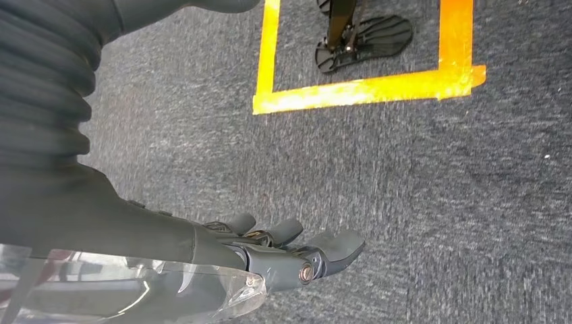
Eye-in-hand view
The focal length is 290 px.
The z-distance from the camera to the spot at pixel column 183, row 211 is 1005 millimeters.
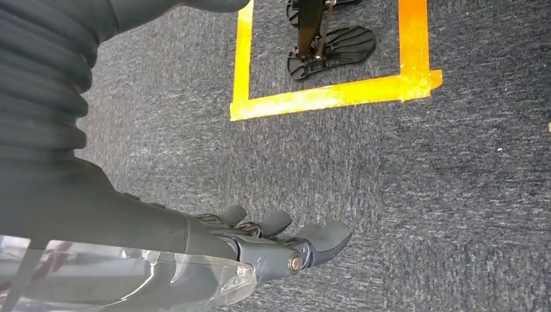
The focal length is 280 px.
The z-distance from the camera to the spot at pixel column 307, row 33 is 709 millimeters.
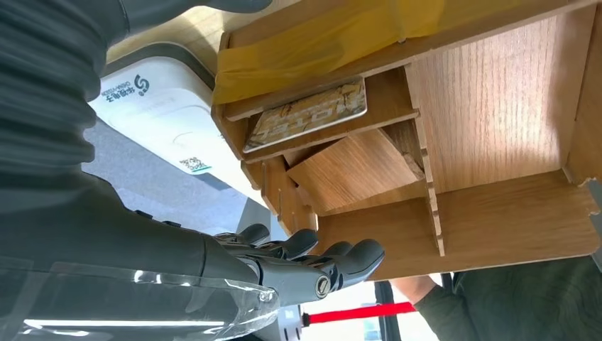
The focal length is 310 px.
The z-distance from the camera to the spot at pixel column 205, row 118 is 274 millimeters.
